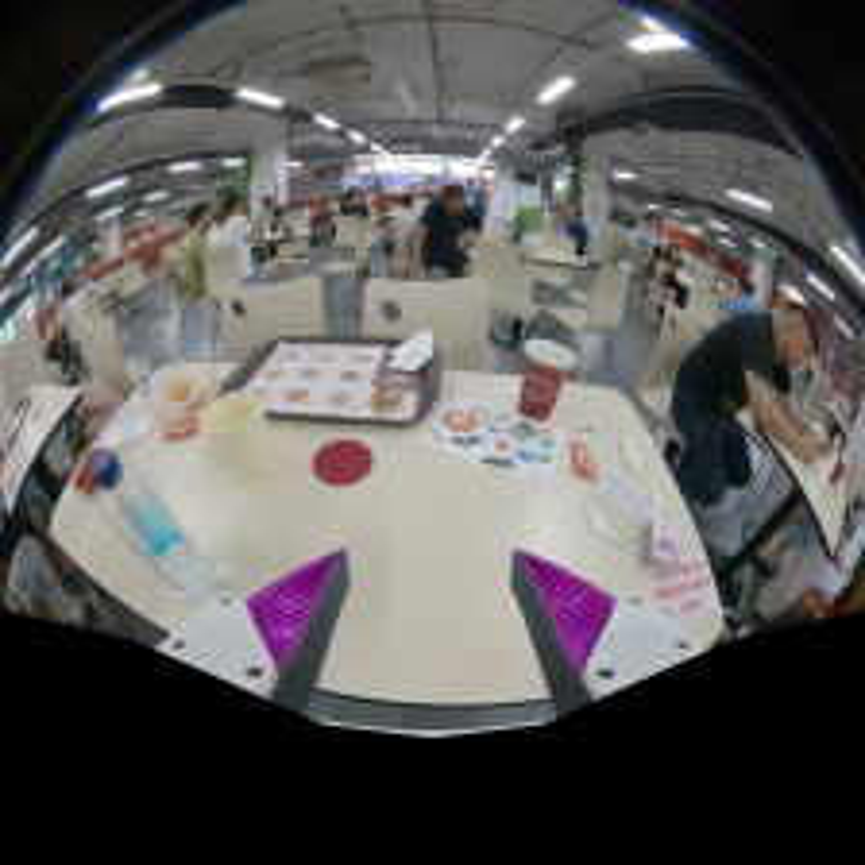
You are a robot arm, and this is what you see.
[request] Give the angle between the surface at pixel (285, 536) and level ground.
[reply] 0°
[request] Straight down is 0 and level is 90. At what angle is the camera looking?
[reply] 49°
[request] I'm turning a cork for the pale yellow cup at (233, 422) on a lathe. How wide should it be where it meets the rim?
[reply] 0.085 meters
